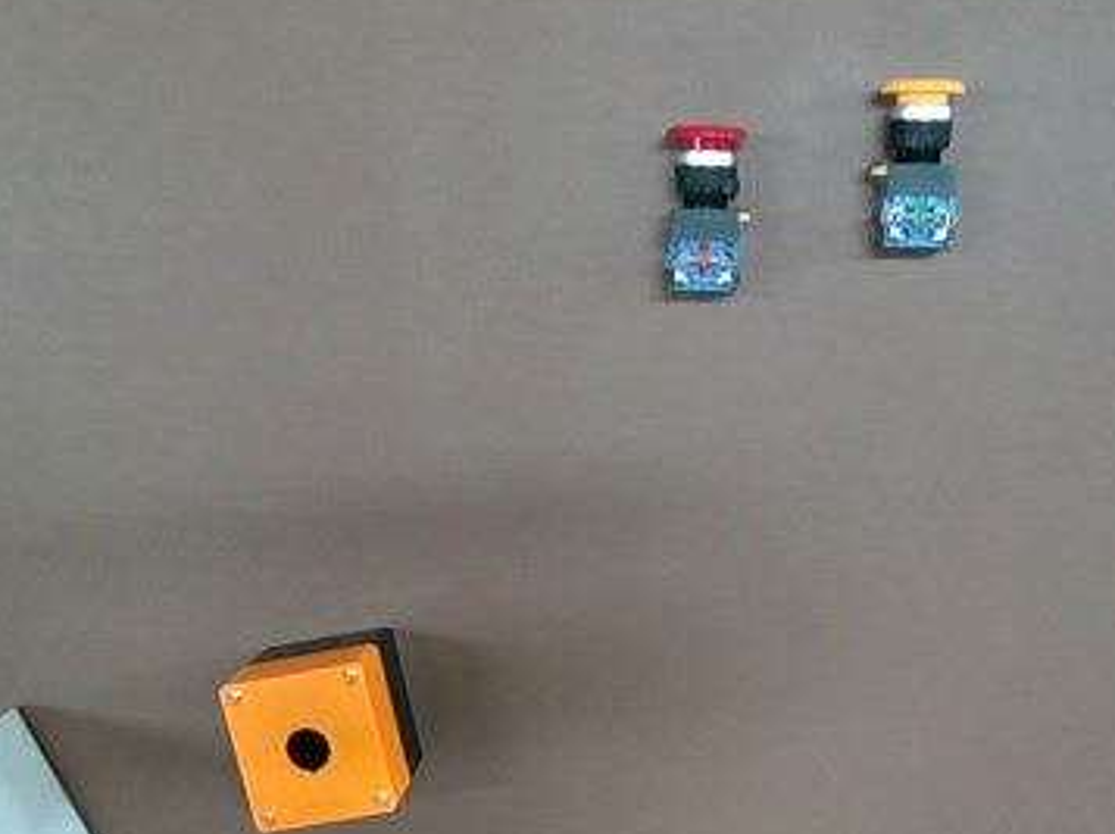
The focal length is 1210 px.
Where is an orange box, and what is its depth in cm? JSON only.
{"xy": [320, 710], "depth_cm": 57.7}
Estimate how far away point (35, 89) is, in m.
0.58
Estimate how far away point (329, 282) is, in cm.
60.0
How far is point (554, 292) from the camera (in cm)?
59.8
